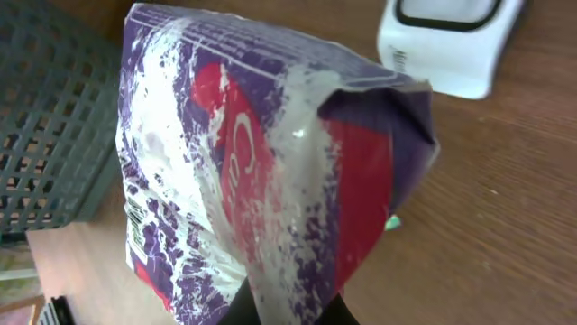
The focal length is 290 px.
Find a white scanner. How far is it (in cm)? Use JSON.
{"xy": [447, 41], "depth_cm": 20.6}
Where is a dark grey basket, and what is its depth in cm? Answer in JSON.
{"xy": [45, 117], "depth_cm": 42.5}
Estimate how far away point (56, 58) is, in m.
0.397
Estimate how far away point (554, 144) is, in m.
0.211
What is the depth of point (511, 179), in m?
0.220
